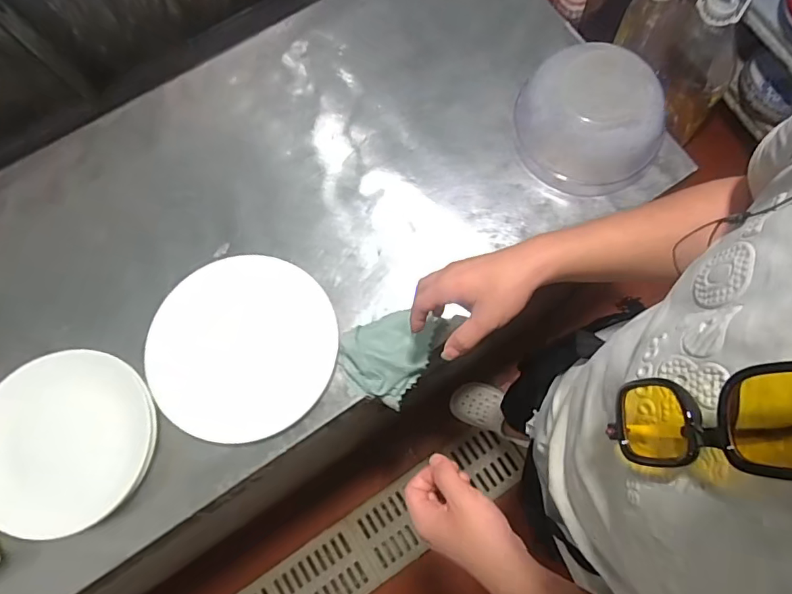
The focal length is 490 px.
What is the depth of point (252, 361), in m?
0.663
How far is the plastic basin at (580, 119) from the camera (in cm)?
71.5
